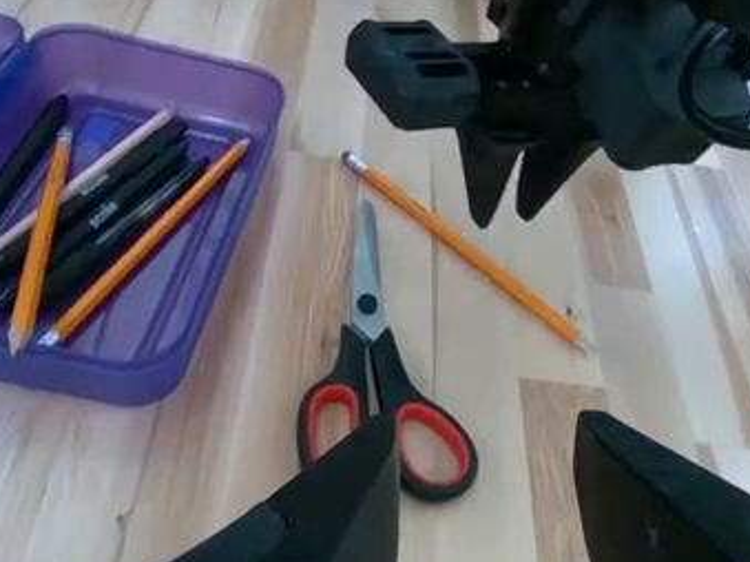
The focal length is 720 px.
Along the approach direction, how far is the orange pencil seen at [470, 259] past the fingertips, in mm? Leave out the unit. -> 292
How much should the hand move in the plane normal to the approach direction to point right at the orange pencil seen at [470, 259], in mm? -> 11 to the right / 49 down
